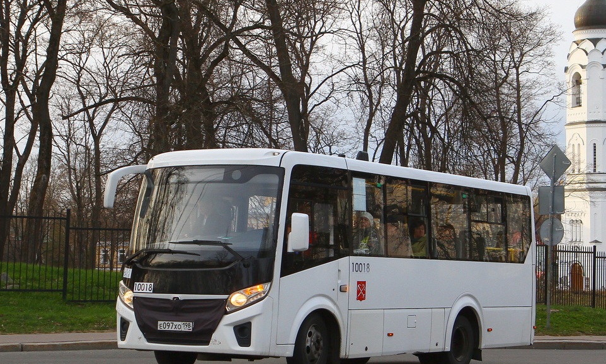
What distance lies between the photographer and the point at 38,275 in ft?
75.2

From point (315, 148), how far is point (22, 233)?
50.1 feet

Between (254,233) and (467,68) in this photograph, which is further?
(467,68)

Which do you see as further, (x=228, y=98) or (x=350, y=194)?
(x=228, y=98)

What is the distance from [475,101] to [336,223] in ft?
51.0

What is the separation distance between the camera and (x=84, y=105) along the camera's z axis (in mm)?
39868

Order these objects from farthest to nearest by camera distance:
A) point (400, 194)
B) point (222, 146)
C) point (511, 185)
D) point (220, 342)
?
point (222, 146) → point (511, 185) → point (400, 194) → point (220, 342)

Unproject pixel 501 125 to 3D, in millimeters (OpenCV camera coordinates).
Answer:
(5668, -1599, 29253)

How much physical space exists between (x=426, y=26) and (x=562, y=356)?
11.9 metres

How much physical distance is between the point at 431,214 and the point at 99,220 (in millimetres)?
26848

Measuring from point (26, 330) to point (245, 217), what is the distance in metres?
8.65

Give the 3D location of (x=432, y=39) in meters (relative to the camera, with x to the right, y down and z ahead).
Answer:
(3.58, -3.94, 28.46)

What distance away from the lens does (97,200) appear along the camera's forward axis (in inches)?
1569

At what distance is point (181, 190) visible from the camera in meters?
12.2

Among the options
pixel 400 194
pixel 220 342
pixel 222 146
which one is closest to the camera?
pixel 220 342

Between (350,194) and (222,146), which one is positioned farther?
(222,146)

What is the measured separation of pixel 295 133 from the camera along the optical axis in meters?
27.4

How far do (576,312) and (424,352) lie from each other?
13190mm

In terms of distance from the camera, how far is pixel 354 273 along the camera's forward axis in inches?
508

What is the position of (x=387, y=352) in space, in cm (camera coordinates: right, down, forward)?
(111, 223, 1351)

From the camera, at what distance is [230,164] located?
1215 centimetres

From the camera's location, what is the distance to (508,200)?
53.7 feet

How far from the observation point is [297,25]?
84.5 ft
